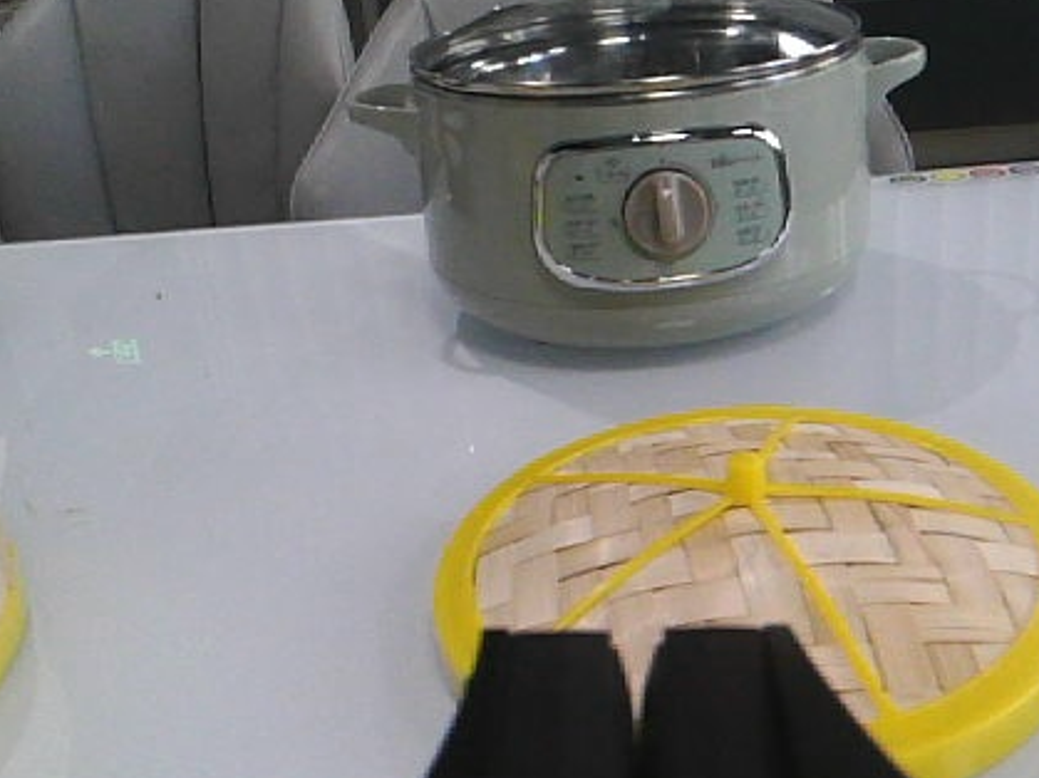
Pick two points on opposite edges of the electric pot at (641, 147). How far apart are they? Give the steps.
Physical size ≈ 26.6 cm
Edge pixels: (411, 51), (857, 251)
Size in pixels = √((857 − 411)² + (251 − 51)²) = 489 px
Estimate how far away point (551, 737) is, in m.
0.096
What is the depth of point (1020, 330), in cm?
62.9
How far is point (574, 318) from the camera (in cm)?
59.9
